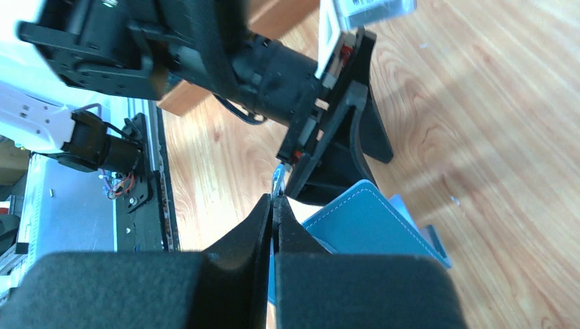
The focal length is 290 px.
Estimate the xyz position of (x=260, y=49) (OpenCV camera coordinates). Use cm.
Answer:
(-1.9, -8.2, 21.1)

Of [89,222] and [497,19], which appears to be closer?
[497,19]

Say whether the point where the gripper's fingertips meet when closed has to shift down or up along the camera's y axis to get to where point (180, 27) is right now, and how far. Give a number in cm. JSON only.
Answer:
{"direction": "up", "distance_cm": 10.2}

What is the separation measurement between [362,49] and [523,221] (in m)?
0.185

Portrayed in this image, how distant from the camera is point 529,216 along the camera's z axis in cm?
22.6

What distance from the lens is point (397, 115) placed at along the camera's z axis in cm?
30.6

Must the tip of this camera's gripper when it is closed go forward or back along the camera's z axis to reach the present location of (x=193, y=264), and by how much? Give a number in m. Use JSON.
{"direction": "back", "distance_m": 0.116}

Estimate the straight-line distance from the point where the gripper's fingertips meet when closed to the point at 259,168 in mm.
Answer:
245

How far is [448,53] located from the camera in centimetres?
29.3

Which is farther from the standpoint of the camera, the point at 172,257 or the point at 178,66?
the point at 178,66

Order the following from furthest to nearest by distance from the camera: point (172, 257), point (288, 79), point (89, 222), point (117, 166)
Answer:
point (89, 222), point (117, 166), point (288, 79), point (172, 257)

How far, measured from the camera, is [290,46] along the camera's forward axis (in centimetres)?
42.0

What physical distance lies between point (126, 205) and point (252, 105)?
429 mm

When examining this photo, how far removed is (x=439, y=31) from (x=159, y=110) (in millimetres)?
492

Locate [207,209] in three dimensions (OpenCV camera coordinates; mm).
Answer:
(-115, 67, 426)

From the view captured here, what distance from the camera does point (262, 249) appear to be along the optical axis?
80 millimetres

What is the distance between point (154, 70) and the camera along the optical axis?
0.206m

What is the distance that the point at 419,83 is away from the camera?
0.302m

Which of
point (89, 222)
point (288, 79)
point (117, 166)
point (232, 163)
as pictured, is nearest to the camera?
point (288, 79)

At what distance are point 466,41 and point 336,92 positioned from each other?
0.167 m

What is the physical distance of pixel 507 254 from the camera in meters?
0.227

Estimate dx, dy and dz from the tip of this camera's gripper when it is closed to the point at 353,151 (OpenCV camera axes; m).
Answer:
(0.049, -0.027, 0.041)

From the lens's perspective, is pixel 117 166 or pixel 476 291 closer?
pixel 476 291

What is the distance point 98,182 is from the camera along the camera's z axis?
628 mm

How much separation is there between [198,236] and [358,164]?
302mm

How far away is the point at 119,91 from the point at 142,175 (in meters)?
0.342

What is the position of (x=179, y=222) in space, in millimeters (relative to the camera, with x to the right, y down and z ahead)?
(-166, 91, 453)
